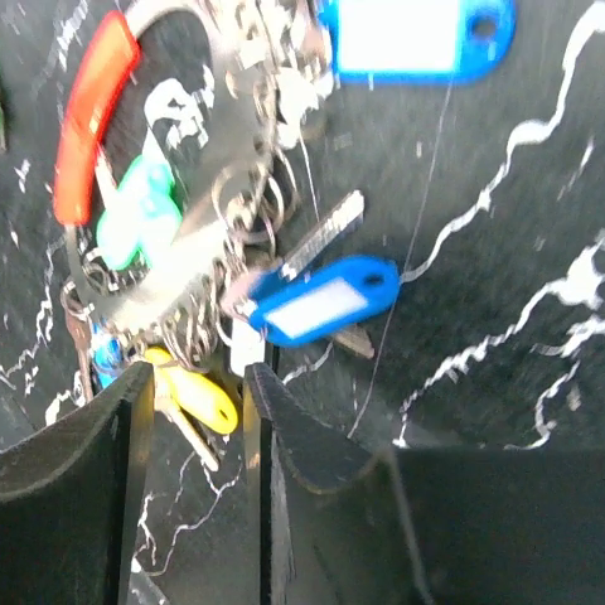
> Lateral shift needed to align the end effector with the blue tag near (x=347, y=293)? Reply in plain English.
Centering the tool tip on the blue tag near (x=347, y=293) calls for a sideways translation of 4.2 cm right.
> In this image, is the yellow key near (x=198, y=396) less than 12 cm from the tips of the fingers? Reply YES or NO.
YES.
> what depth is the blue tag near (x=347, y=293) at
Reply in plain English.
The blue tag near (x=347, y=293) sits 15.1 cm from the camera.
